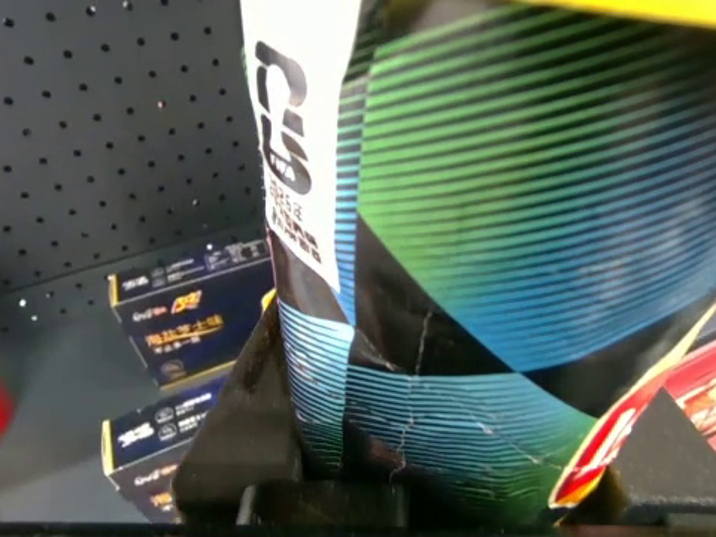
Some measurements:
Q1. What depth would a depth sensor at the camera report for the surface at (193, 158), in centimetres? Digits only.
A1. 41.0

Q2. At what distance from the camera does the surface at (142, 151) appear, in centimetres? Digits only.
A2. 39.0

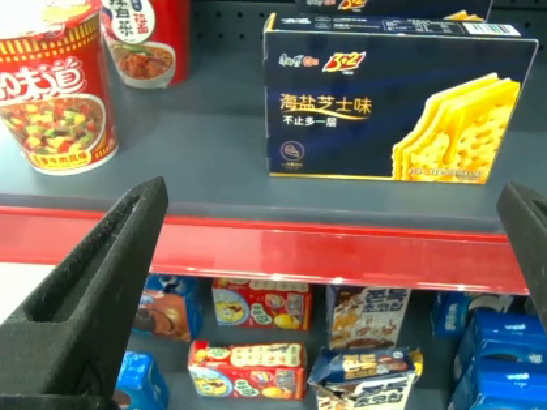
Q3. What depth would a depth sensor at the camera report for the cracker box located at (390, 102), in centimetres? Digits only.
A3. 26.3

Q4. At what distance from the camera does the surface at (41, 353) appear, in centimetres? Digits only.
A4. 7.3

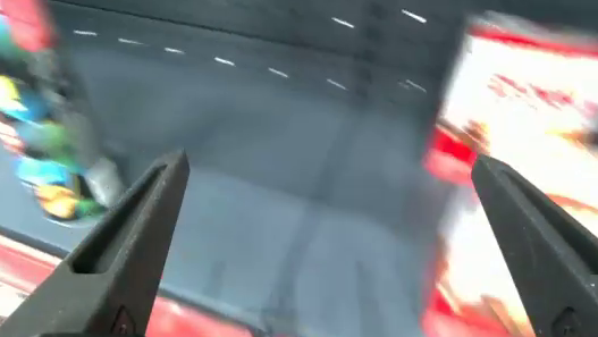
Q5. What depth would a depth sensor at the camera report for the standing can located at (48, 141), in centimetres? Digits only.
A5. 26.0

Q6. At what distance from the camera does the surface at (22, 183) appear, in centimetres? Digits only.
A6. 35.9

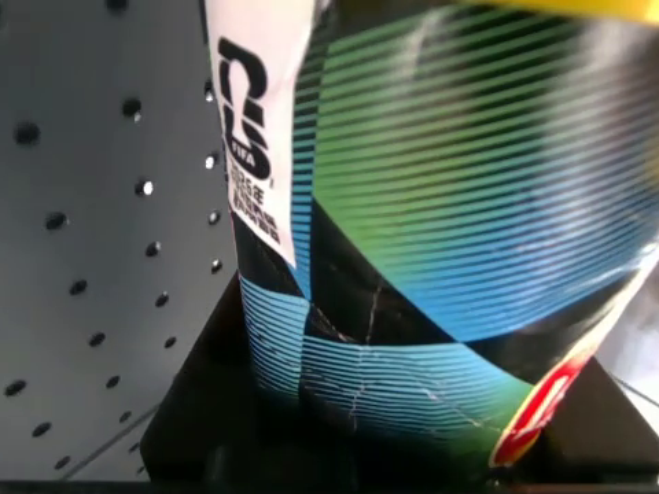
Q7. What depth would a depth sensor at the camera report for the surface at (96, 231), in centimetres? Digits only.
A7. 13.4

Q8. At what distance from the camera does the surface at (30, 100) appear, in centimetres? Digits only.
A8. 10.4

